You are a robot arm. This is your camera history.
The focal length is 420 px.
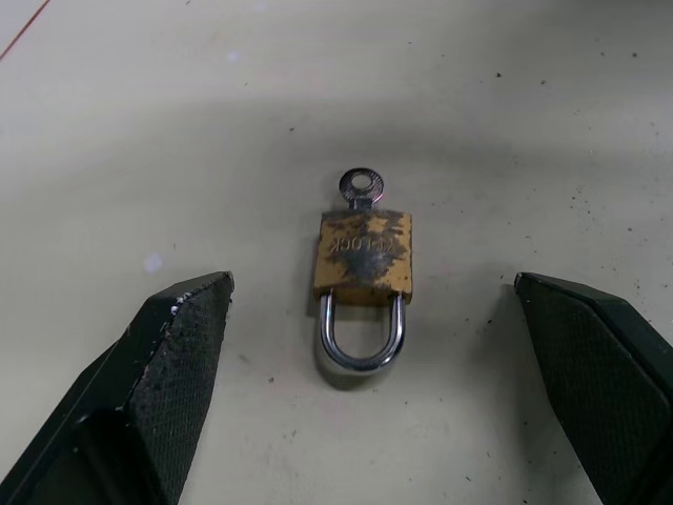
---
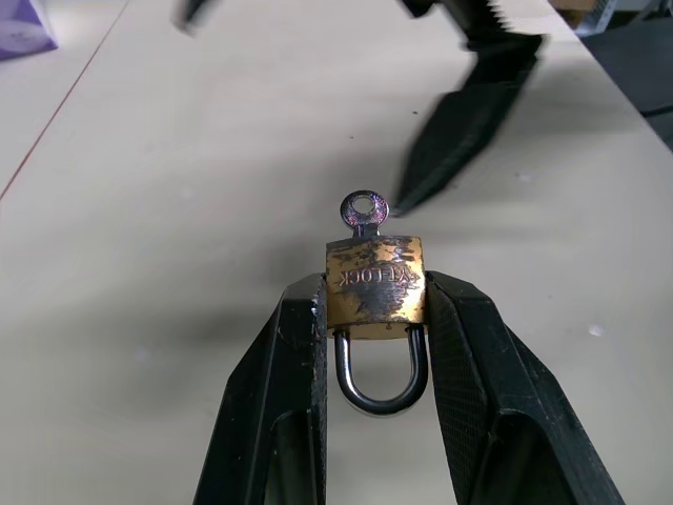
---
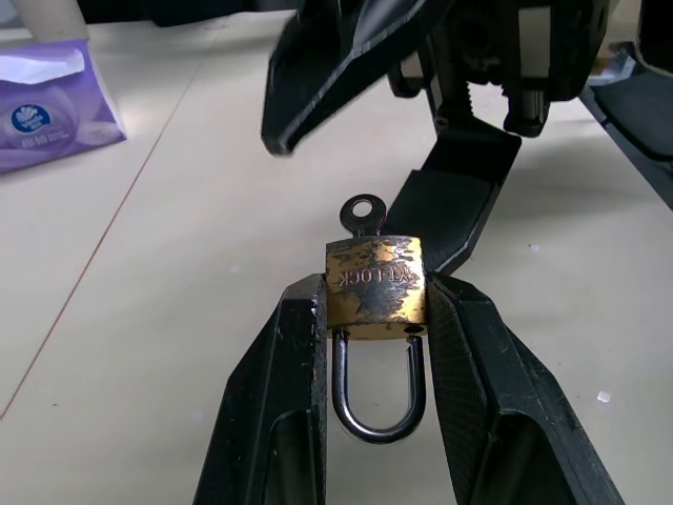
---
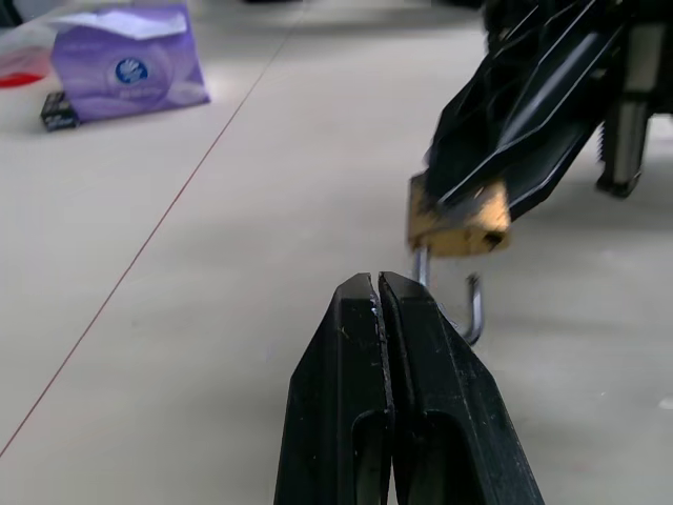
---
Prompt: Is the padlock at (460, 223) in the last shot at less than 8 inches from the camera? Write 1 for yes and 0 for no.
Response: 1

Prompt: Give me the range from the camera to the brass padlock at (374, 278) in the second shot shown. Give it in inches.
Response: 4

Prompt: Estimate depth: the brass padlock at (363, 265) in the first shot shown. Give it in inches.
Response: 4

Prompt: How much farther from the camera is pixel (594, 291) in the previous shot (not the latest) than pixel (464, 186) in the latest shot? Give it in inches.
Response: 5

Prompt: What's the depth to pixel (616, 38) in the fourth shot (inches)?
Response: 4

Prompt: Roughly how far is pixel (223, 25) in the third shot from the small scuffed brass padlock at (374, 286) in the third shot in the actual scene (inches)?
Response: 23

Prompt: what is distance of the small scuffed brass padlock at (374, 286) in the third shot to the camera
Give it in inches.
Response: 4

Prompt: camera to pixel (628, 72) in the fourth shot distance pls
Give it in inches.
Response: 4

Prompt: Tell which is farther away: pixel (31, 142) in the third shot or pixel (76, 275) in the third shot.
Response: pixel (31, 142) in the third shot

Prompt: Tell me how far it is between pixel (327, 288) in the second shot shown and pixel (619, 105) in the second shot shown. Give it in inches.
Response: 10

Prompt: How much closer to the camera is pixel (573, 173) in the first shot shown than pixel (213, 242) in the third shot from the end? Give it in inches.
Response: 3

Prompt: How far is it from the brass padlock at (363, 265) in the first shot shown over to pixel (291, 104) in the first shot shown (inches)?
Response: 3

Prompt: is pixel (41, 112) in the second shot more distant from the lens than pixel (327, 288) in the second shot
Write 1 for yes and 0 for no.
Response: 1

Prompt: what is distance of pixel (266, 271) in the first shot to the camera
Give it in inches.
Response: 4

